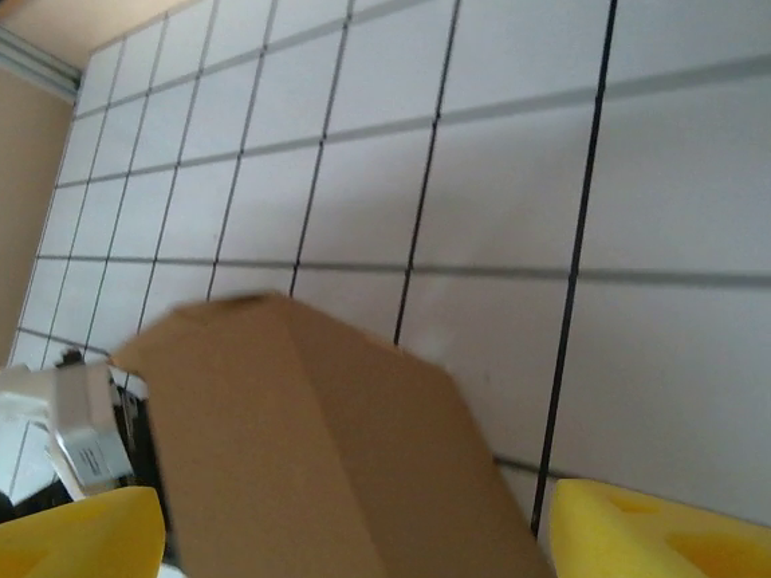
Operator: Would moving the gripper 2.5 centimeters in its pointing direction leave it still before the cardboard located at (339, 499)? (yes/no)
Robot: yes
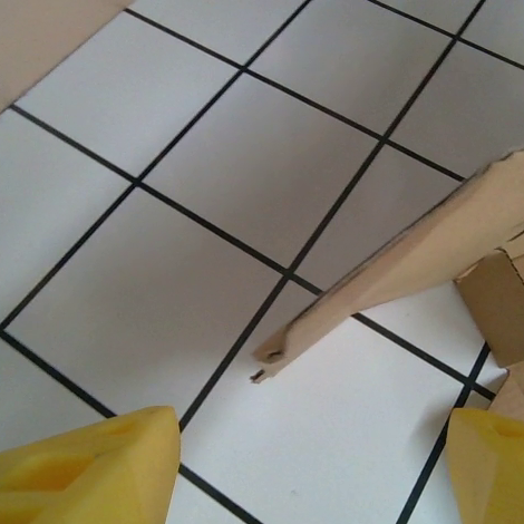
Operator: Would moving the gripper 13 centimeters in its pointing direction leave it still before the cardboard located at (8, 44)? (yes/no)
Robot: yes
